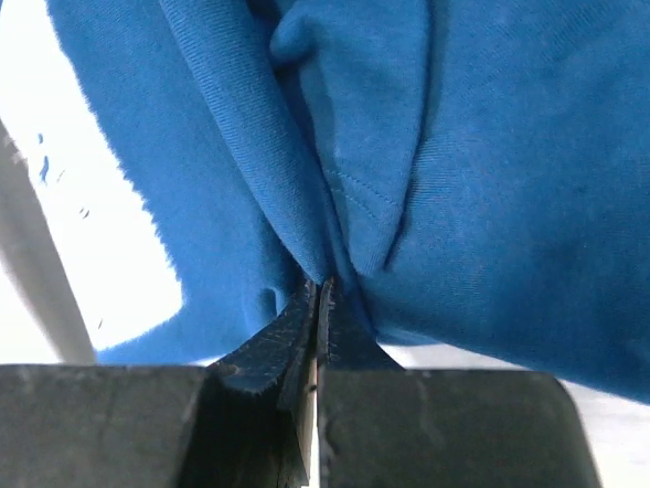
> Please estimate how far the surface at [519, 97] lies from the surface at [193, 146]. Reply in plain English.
The distance of the surface at [519, 97] from the surface at [193, 146] is about 0.095 m.
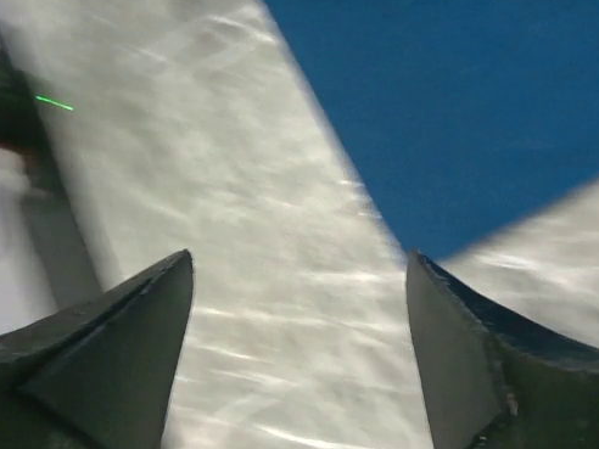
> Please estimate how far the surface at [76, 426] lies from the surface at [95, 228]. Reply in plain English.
The distance of the surface at [76, 426] from the surface at [95, 228] is about 0.384 m.
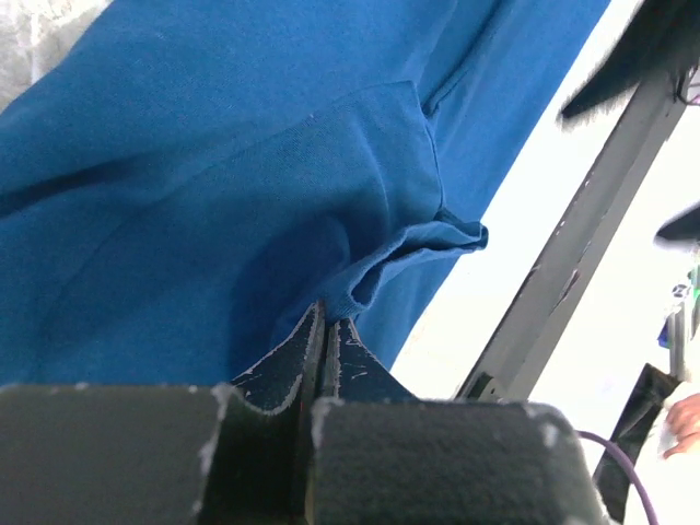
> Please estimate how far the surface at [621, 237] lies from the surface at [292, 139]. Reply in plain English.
The distance of the surface at [621, 237] from the surface at [292, 139] is about 0.497 m.
